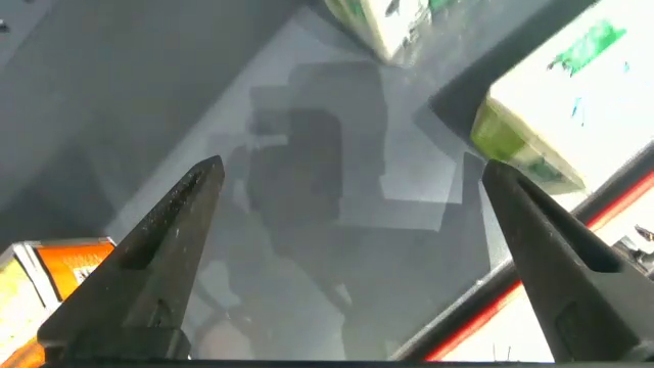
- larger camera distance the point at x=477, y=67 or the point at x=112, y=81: The point at x=112, y=81.
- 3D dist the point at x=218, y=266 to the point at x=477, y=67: 15.8 cm.
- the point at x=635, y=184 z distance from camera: 13.1 cm.
